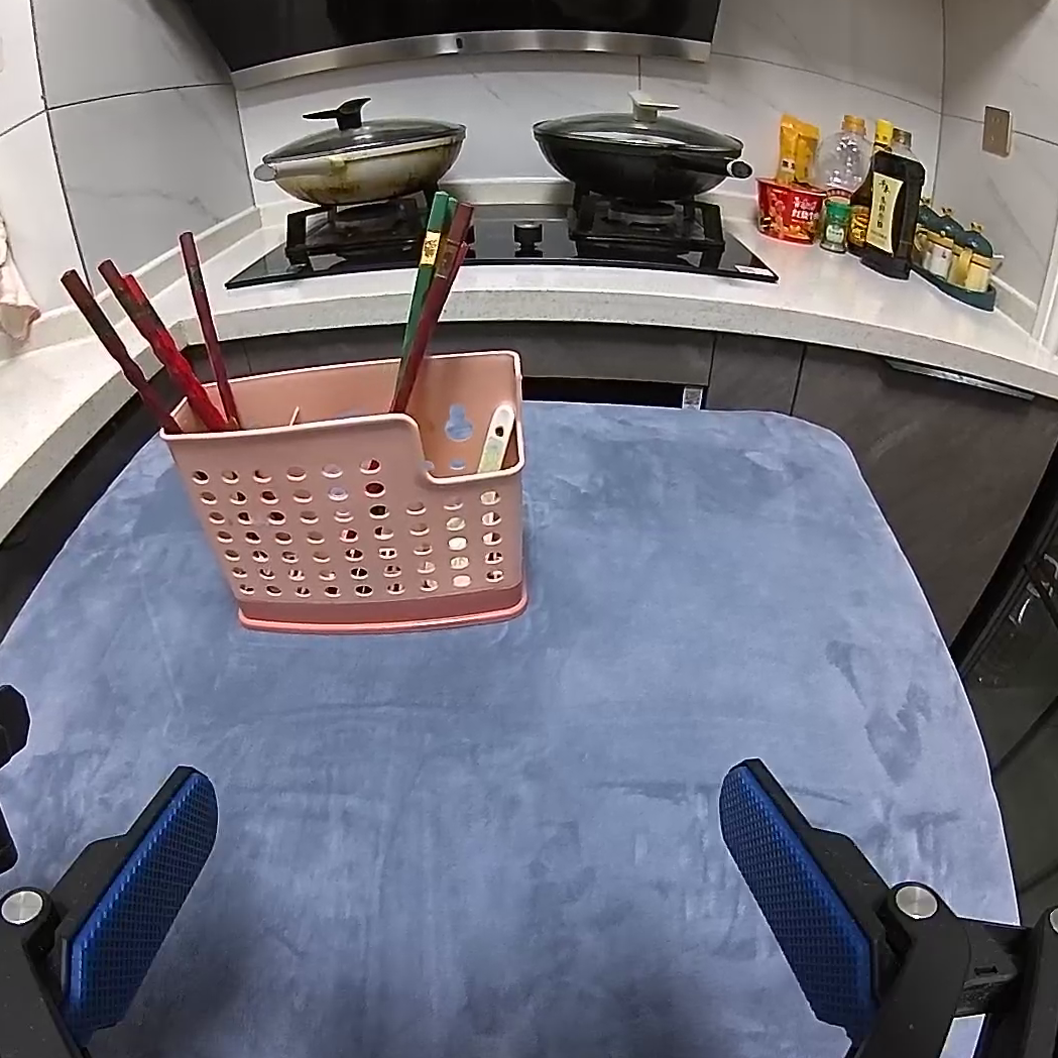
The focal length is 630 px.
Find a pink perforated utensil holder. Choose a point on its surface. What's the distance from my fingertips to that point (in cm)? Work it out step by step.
Where the fingertips would meet: at (475, 772), depth ≈ 12.9 cm
Pink perforated utensil holder: at (345, 515), depth ≈ 32.3 cm
Forward = object depth − fingertip depth = 32.3 − 12.9 = 19.4 cm
Right of the fingertips ≈ -6.7 cm
Down from the fingertips ≈ -8.1 cm
Total distance = √(forward² + right² + down²) = √(19.4² + (-6.7)² + (-8.1)²) = 22.1 cm
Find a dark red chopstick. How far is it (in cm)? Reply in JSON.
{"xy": [452, 255], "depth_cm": 26.4}
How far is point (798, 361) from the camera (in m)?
0.66
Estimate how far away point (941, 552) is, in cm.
83.0
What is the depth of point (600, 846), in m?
0.28
